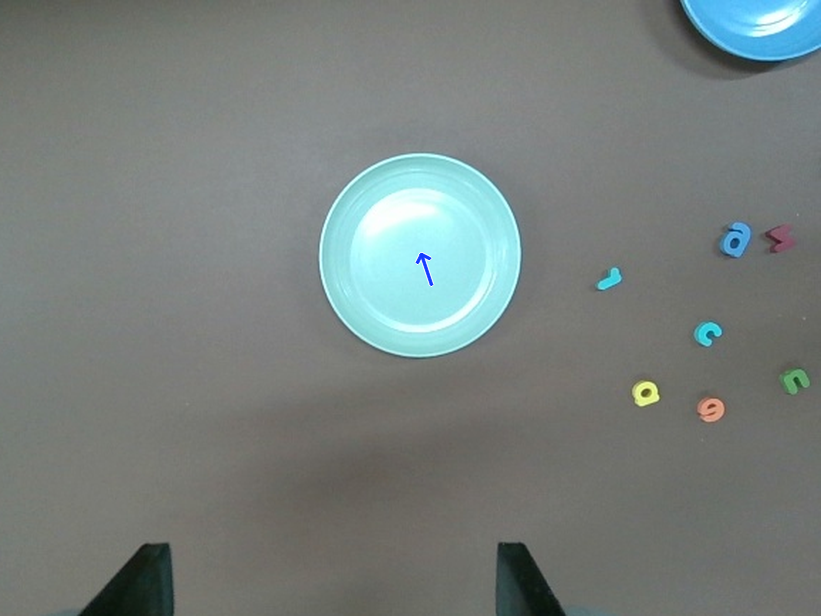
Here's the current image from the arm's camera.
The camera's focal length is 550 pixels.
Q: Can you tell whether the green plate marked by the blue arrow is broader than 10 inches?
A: no
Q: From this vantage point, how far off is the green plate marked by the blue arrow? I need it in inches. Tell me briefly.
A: Maybe 21.9 inches.
